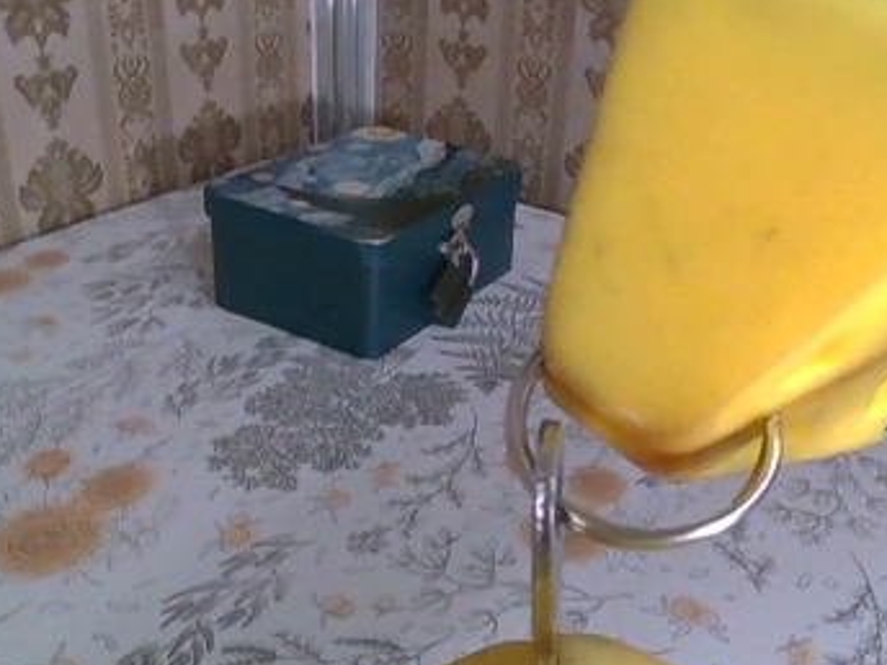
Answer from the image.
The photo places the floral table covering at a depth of 419 mm.
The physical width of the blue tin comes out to 195 mm.
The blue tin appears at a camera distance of 545 mm.
